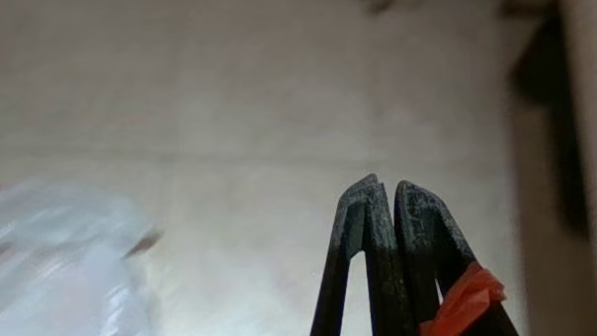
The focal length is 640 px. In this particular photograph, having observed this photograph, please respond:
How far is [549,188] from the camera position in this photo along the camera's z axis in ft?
3.251

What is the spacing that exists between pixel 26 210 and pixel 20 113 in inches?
9.35

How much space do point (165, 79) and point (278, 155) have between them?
0.219 meters

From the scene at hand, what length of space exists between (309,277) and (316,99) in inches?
11.65

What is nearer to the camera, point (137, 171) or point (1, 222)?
point (1, 222)

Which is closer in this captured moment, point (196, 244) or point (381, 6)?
point (196, 244)

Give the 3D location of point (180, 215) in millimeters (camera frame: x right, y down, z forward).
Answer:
(-172, 72, 945)

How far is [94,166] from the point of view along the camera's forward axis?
3.198ft

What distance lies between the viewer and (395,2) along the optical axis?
110.0 cm

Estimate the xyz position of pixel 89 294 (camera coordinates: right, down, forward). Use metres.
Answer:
(-0.272, 0.167, 0.837)

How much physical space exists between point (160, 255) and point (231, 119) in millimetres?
246

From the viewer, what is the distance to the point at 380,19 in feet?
3.634

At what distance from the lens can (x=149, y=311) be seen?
2.884ft

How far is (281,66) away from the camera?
1.061m

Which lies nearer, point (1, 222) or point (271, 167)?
point (1, 222)

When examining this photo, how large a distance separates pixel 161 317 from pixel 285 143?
325mm

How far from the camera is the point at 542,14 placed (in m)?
1.132

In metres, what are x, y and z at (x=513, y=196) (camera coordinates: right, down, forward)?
(0.339, 0.044, 0.983)

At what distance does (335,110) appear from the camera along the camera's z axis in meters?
1.037

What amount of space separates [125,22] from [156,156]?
24.7 cm

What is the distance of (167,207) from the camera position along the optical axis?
949 millimetres
